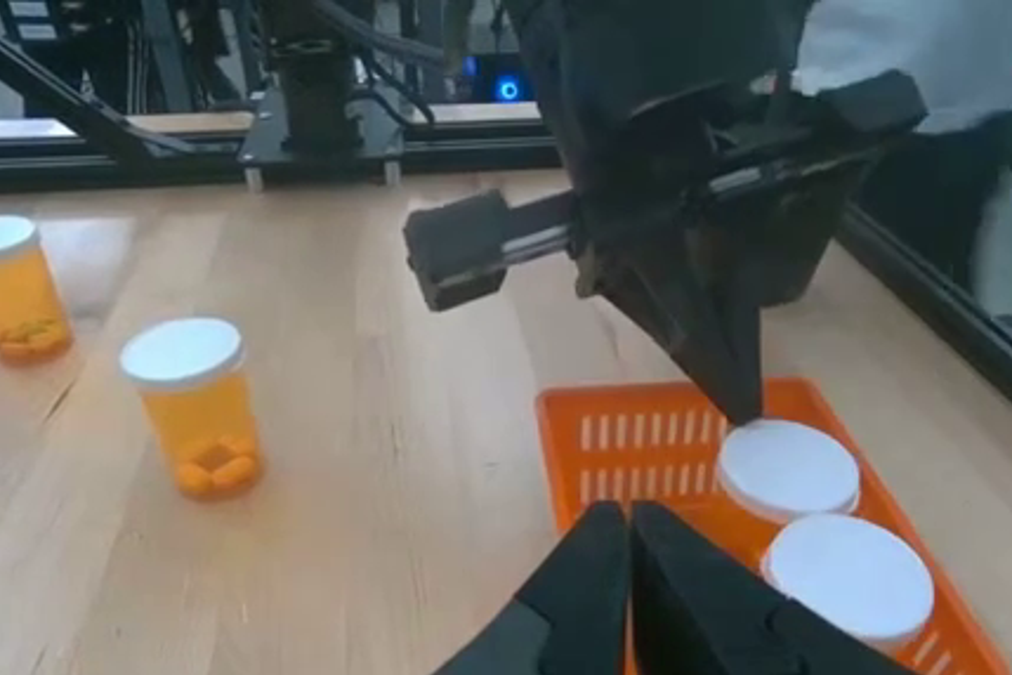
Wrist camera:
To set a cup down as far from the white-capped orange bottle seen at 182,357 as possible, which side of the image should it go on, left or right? right
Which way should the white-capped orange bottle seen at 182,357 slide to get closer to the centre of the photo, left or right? right
